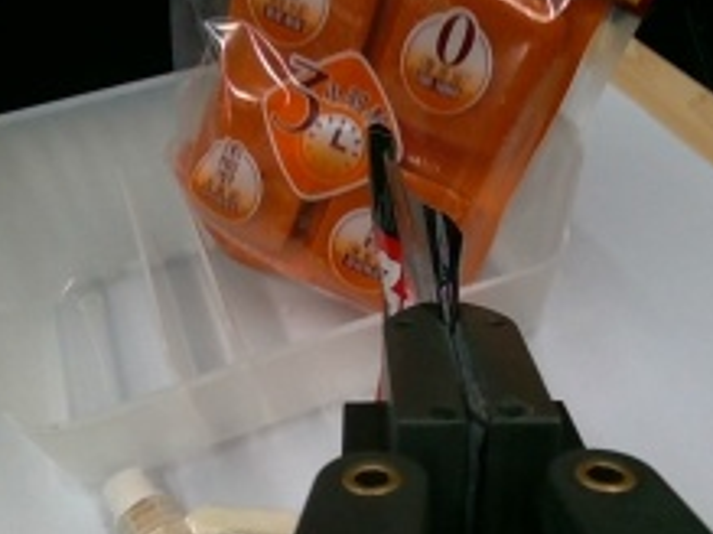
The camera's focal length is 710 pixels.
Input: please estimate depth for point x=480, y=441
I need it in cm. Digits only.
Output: 7.9
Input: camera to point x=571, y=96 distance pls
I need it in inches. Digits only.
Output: 10.5
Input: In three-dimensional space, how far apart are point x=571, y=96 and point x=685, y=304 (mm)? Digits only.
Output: 122
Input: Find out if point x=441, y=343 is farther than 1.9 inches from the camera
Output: yes
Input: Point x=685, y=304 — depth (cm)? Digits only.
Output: 32.3
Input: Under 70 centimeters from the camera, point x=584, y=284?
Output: yes
